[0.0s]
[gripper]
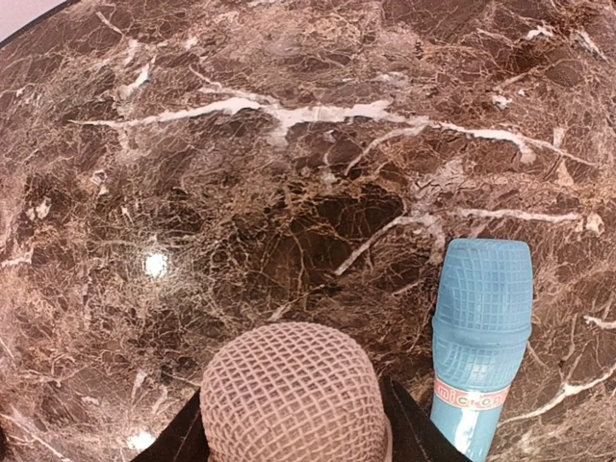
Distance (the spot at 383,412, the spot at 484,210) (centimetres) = 11.9
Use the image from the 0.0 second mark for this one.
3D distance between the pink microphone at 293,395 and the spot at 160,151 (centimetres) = 14.9
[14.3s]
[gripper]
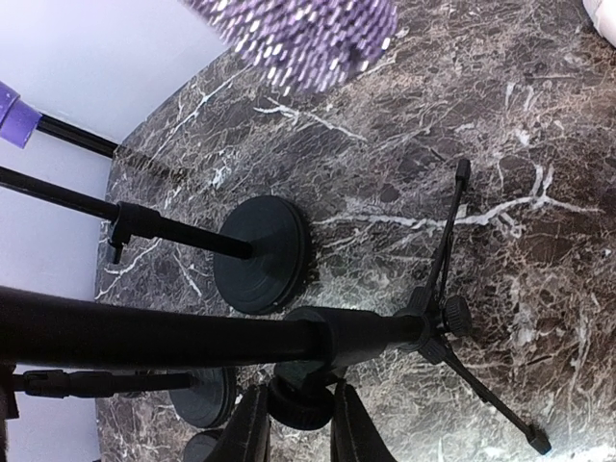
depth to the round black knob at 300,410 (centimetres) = 8.3
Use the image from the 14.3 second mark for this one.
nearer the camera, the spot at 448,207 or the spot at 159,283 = spot at 448,207
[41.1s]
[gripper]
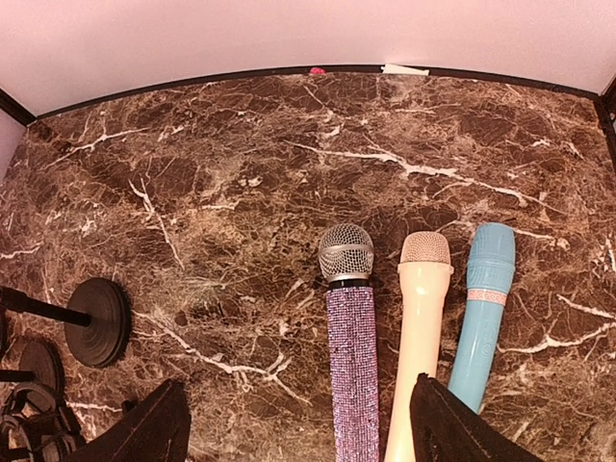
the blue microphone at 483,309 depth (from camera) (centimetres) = 23.9
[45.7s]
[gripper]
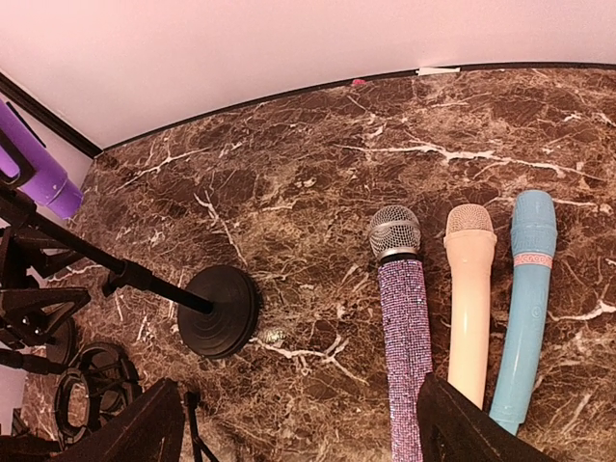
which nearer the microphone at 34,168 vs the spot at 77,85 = microphone at 34,168
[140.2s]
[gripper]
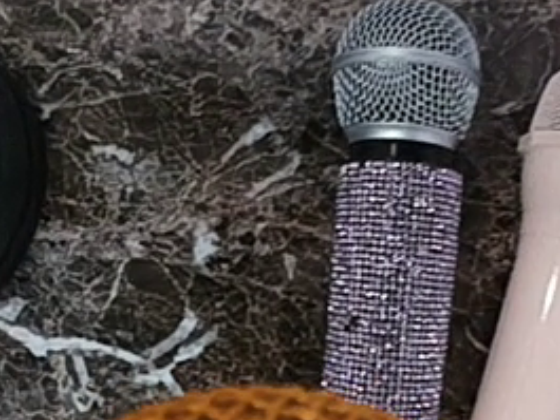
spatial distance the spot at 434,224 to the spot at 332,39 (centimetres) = 8.8
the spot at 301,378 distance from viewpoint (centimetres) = 25.2
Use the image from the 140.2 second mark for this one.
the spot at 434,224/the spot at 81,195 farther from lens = spot at 81,195
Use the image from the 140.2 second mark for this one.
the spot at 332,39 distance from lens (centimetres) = 26.8
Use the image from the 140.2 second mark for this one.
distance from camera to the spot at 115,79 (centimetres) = 26.1
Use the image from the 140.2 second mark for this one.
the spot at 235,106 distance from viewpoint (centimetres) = 26.2
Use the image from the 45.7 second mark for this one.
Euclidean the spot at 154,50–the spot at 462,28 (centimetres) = 48.3
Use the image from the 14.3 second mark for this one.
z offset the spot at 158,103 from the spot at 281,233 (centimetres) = 32.8
